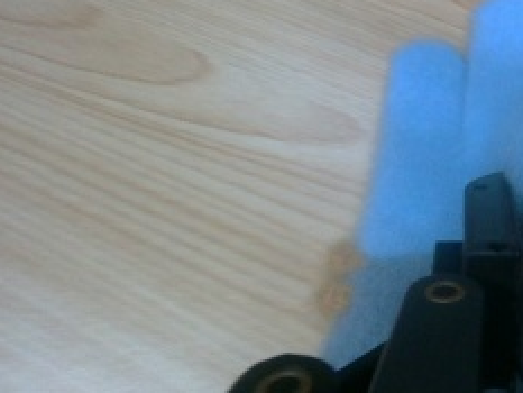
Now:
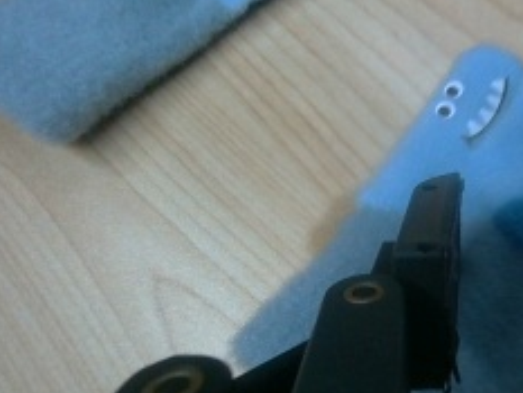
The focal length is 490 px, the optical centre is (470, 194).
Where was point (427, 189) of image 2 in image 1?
on the gripper
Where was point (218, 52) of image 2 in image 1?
out of view
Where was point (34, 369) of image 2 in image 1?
out of view
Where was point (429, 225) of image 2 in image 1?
on the gripper
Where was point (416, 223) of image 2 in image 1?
on the gripper
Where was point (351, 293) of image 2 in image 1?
on the gripper
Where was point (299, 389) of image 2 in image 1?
on the gripper
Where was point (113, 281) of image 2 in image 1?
out of view
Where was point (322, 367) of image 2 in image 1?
on the gripper
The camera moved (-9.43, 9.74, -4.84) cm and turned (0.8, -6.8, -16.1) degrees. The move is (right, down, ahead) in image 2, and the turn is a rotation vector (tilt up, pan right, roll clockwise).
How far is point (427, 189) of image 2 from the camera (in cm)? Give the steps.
In image 1: it moves with the camera, so can't triangulate
Estimated depth: about 9.6 cm
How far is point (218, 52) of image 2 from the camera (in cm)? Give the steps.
In image 1: out of view, so can't triangulate
Estimated depth: about 15.3 cm
